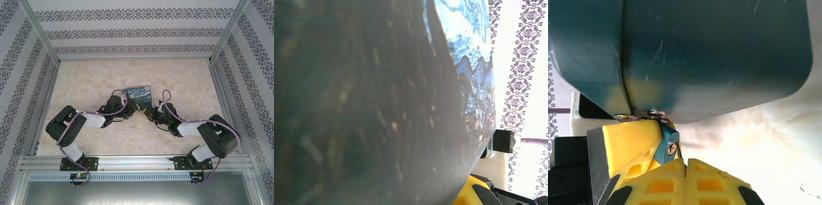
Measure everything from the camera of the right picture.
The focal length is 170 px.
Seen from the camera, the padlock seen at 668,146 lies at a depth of 4.2 inches.
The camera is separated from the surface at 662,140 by 4.2 inches.
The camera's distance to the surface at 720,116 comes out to 7.2 inches.
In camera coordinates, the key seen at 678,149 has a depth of 4.7 inches.
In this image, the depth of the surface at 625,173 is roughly 3.9 inches.
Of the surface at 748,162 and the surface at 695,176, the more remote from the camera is the surface at 748,162.
